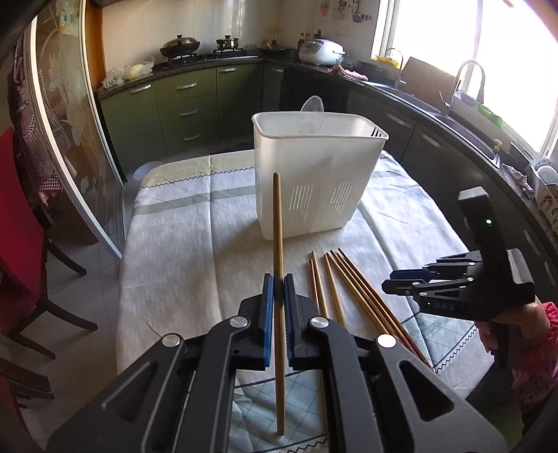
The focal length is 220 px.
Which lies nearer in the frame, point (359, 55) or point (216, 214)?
point (216, 214)

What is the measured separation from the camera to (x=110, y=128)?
3.416 feet

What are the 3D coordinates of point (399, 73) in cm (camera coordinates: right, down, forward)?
(79.2, -100.2, 94.3)

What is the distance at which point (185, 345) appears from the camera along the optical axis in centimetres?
6.7

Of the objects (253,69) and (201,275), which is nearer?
(201,275)

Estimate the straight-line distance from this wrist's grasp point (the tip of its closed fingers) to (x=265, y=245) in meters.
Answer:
0.161

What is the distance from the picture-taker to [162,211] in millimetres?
318

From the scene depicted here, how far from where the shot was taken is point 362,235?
312 mm

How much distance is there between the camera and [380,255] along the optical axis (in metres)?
0.290

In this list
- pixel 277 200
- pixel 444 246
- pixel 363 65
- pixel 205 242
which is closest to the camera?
pixel 277 200

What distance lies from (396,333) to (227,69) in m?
1.735

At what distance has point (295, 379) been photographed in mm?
183

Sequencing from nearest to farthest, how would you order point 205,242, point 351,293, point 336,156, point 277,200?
point 277,200 < point 336,156 < point 351,293 < point 205,242

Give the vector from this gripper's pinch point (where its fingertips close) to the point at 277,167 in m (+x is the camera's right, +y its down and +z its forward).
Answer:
(0.001, -0.092, 0.066)

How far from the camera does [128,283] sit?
232mm

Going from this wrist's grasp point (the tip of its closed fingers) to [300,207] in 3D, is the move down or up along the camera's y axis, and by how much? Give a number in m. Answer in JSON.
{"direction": "up", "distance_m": 0.059}

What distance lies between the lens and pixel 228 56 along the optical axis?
128.4 cm

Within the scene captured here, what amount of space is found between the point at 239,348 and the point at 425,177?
987 millimetres

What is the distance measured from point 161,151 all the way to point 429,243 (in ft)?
5.793

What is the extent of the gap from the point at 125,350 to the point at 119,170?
5.349 ft

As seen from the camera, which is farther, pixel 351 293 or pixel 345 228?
pixel 345 228

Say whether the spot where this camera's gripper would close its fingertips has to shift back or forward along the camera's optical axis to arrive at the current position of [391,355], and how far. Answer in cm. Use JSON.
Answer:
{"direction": "back", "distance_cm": 7.4}

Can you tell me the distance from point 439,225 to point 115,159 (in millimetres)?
1837

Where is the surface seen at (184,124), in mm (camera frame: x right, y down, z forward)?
(-710, -794, 1401)

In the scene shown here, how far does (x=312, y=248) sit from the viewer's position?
29.2cm

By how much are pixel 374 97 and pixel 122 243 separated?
1.487 metres

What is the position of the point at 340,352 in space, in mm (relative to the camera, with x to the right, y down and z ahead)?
(22, 42, 62)
